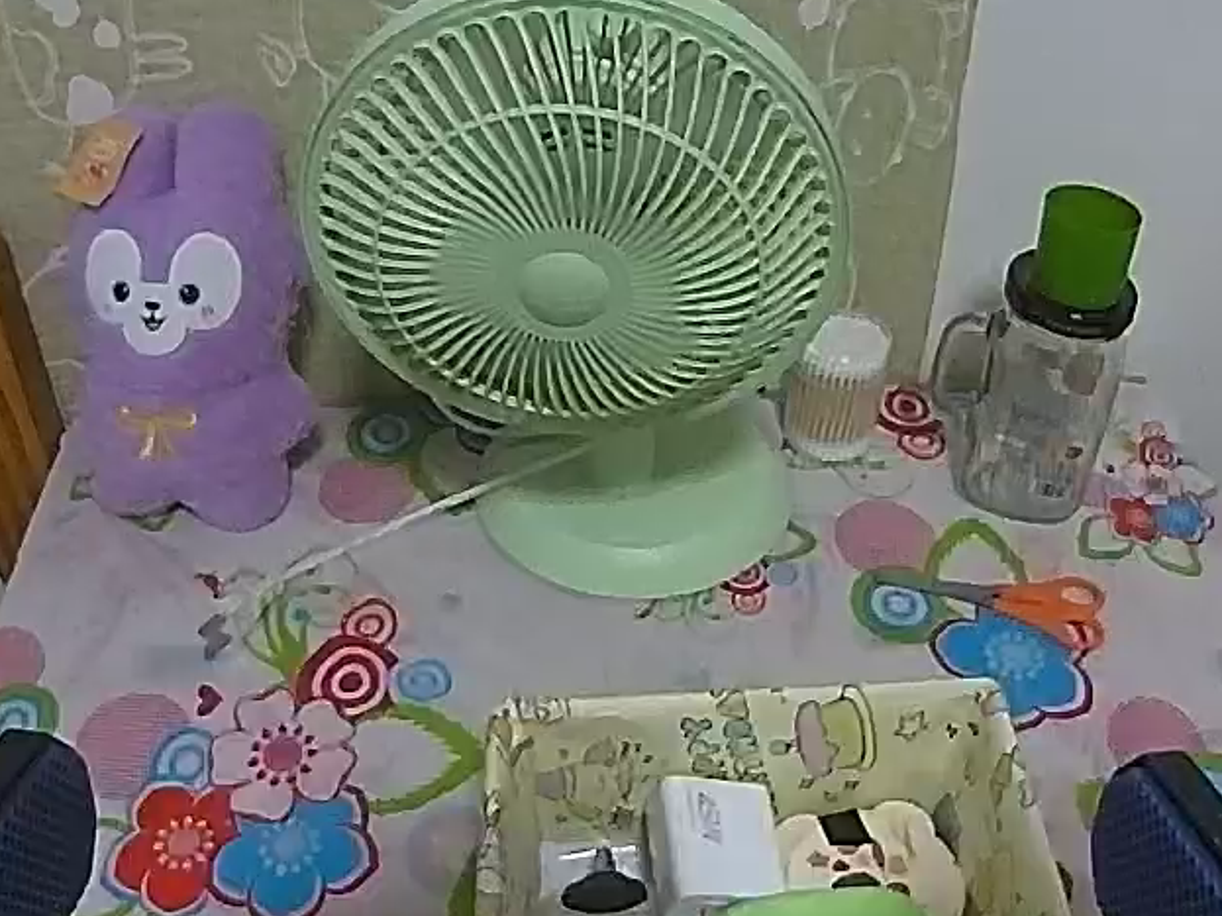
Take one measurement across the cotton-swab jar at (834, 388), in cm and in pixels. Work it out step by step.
Real size ≈ 9.1 cm
Edge pixels: (813, 461), (856, 315)
Size in pixels = √((856 - 813)² + (461 - 315)²) = 152 px
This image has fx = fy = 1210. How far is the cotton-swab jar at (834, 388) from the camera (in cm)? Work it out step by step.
Distance = focal length · real size / size in pixels = 1210 · 9.1 / 152 = 72.4 cm
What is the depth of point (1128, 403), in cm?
74.2
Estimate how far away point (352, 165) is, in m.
0.449
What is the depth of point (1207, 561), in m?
0.624
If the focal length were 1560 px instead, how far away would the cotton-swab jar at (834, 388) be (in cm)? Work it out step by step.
Distance = focal length · real size / size in pixels = 1560 · 9.1 / 152 = 93.4 cm
